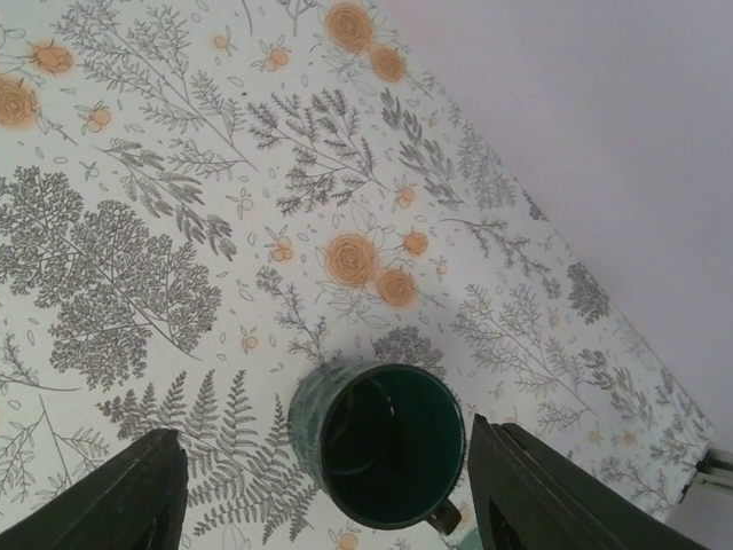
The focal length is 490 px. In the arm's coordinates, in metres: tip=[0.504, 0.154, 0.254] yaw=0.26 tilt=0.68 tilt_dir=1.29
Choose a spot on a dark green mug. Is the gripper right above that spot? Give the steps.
Dark green mug: at (391, 447)
Where the gripper would land: (202, 378)
Error right in the picture ~ 0.126 m
Error up in the picture ~ -0.050 m
Picture right, in the arm's axes = (cos(yaw), sin(yaw)) = (cos(0.26), sin(0.26)) = (0.966, 0.257)
Picture up, in the arm's axes = (-sin(yaw), cos(yaw)) = (-0.257, 0.966)
Move = error right * picture right + error up * picture up = 0.126 * (0.966, 0.257) + (-0.050) * (-0.257, 0.966) = (0.135, -0.016) m
Target = tip + move = (0.504, 0.154) + (0.135, -0.016) = (0.639, 0.138) m
Distance to move = sqrt(0.135**2 + (-0.016)**2) = 0.136 m
Lined up (within 0.02 m)? 0.136 >= 0.02, so no
